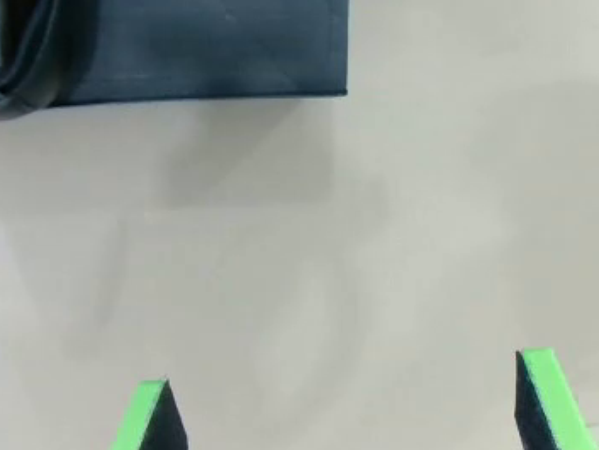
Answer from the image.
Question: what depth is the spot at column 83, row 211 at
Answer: 367 mm

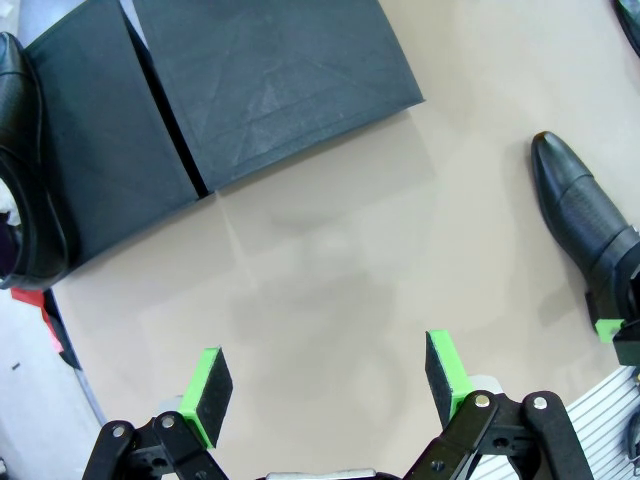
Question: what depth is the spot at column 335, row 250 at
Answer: 368 mm

